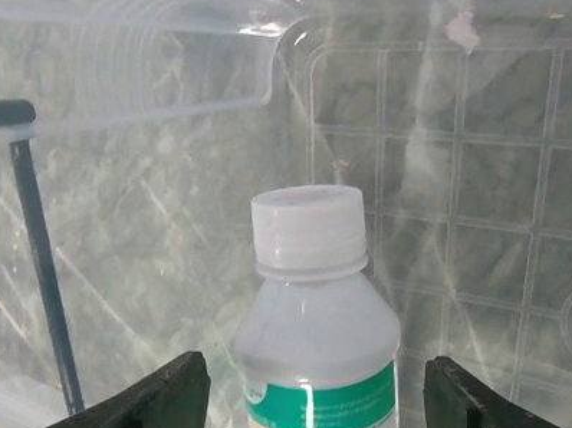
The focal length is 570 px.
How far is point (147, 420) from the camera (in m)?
0.098
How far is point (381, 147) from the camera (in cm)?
15.7
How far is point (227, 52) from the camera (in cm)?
17.1
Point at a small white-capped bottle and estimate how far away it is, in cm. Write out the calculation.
Pixel: (319, 335)
Opposite edges: (243, 372), (396, 370)
Size in pixels = sqrt((396 - 243)**2 + (372 - 370)**2) = 153 px
Physical size ~ 4.0 cm
Depth = focal length * physical size / size in pixels = 570 * 4.0 / 153 = 14.9 cm
